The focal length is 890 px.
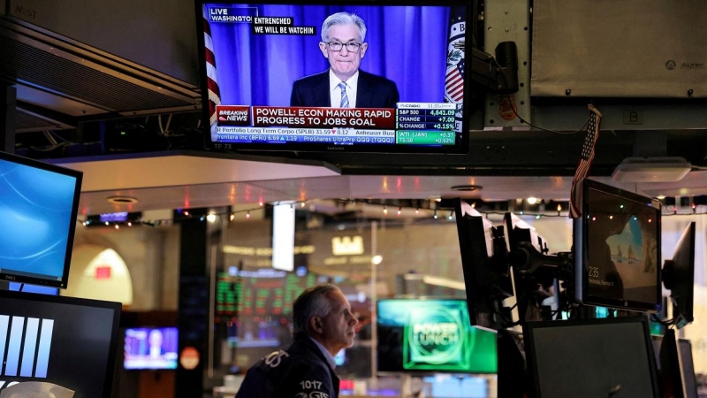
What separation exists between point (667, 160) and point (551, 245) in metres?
5.39

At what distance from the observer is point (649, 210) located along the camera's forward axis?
3.56 meters

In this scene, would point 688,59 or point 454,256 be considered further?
point 454,256

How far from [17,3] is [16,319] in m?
1.18

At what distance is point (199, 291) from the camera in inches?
367

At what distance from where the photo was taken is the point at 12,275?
2859 mm

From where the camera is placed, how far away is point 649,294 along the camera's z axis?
357 centimetres

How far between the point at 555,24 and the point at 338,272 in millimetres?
7177

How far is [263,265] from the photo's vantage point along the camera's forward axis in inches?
431

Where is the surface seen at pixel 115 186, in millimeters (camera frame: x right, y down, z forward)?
(-1595, -86, 5930)

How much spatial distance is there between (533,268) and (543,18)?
1.42 meters

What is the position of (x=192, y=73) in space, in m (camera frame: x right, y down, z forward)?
(-0.72, -0.56, 3.95)

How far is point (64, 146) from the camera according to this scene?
546 centimetres

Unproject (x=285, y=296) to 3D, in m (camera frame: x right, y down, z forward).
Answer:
(-0.83, 1.19, 10.78)

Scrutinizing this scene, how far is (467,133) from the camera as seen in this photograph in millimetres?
3770

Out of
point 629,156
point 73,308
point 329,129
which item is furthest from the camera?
point 629,156

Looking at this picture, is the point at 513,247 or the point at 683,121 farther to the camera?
the point at 683,121

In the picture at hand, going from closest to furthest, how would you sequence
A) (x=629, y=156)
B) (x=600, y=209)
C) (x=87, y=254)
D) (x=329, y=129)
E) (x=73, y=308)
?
(x=73, y=308) < (x=600, y=209) < (x=329, y=129) < (x=629, y=156) < (x=87, y=254)

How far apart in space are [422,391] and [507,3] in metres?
5.44

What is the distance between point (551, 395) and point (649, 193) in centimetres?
363

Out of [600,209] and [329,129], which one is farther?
[329,129]

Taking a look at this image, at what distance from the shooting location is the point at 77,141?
18.5ft

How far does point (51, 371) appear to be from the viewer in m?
2.51
